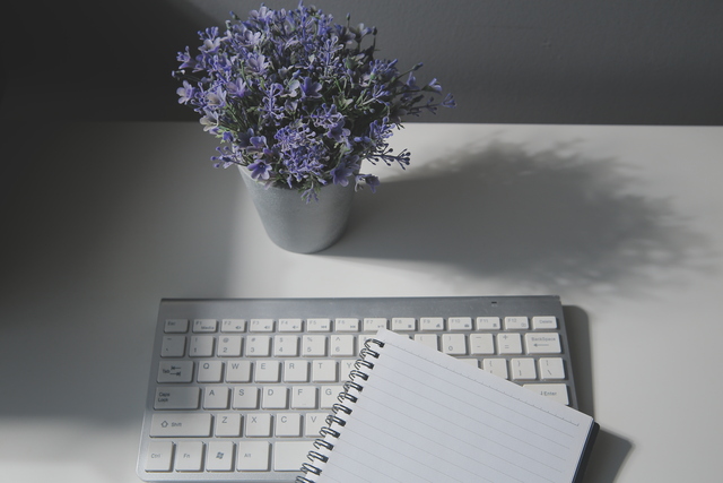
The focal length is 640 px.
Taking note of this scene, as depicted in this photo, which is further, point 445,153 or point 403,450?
point 445,153

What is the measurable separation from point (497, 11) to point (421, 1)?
102mm

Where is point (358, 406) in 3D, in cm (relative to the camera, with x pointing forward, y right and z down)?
(59, 0, 15)

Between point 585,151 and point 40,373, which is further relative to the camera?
point 585,151

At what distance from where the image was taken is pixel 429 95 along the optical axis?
96cm

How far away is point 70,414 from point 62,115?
50 centimetres

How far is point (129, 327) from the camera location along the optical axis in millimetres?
660

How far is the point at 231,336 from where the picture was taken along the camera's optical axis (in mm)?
635

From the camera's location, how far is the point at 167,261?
706 millimetres

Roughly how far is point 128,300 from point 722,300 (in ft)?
2.07

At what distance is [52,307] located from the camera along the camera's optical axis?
2.21 ft

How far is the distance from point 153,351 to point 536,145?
1.68 ft

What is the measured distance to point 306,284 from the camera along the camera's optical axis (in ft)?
2.25

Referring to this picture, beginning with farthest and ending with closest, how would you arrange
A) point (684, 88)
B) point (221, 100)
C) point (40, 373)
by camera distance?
1. point (684, 88)
2. point (40, 373)
3. point (221, 100)

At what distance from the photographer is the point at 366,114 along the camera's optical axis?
57 centimetres

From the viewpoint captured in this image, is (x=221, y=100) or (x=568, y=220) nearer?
(x=221, y=100)

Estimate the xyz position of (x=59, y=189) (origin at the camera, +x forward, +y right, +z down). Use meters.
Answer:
(0.76, -0.36, -0.06)

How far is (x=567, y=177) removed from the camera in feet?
2.54

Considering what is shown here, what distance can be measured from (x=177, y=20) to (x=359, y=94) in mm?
414

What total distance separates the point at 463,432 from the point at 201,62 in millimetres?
401

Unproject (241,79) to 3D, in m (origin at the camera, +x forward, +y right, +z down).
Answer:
(0.53, -0.10, -0.13)

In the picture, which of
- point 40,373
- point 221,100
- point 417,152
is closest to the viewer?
point 221,100

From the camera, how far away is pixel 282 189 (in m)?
0.59
